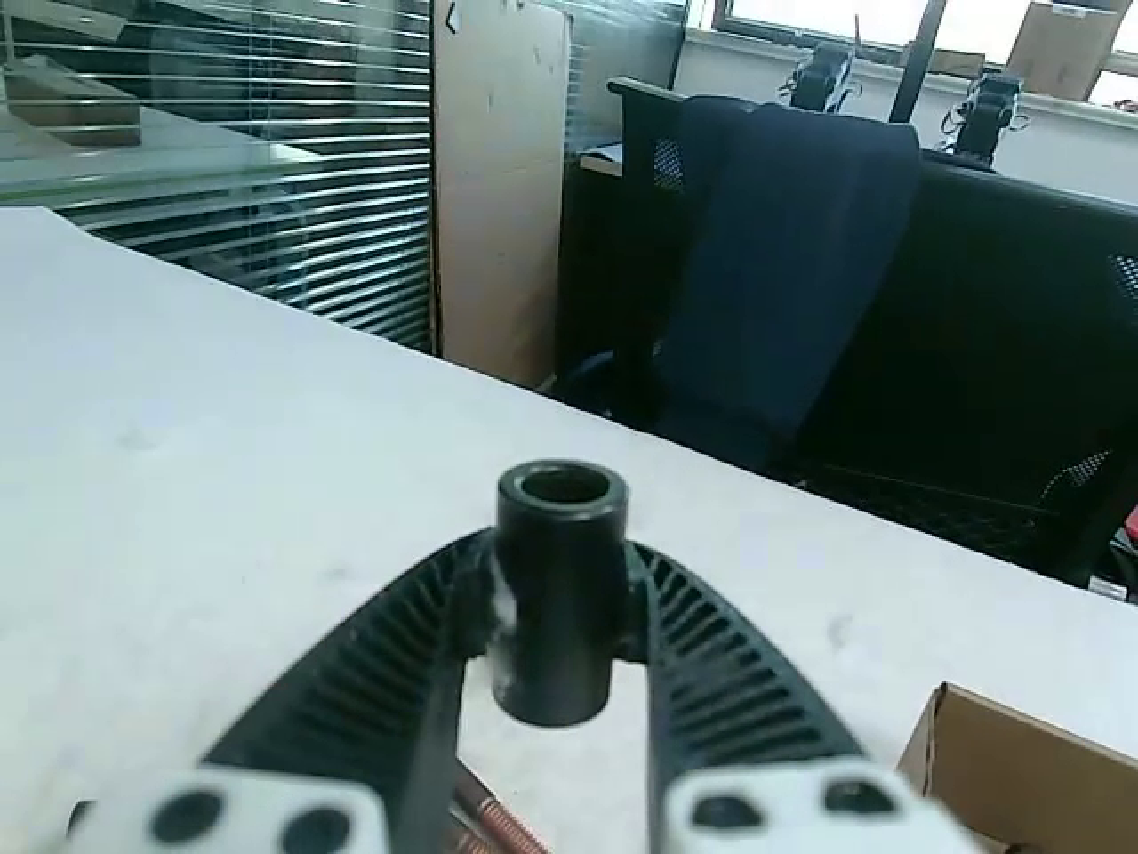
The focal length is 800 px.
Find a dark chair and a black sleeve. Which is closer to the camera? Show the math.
Dark chair: pixel (781, 267), depth ~ 57.9 cm
Black sleeve: pixel (560, 596), depth ~ 12.1 cm
Comparison: 12.1 < 57.9
Answer: black sleeve
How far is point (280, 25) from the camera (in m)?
1.188
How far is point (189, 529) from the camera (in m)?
0.380
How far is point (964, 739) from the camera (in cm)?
30.0
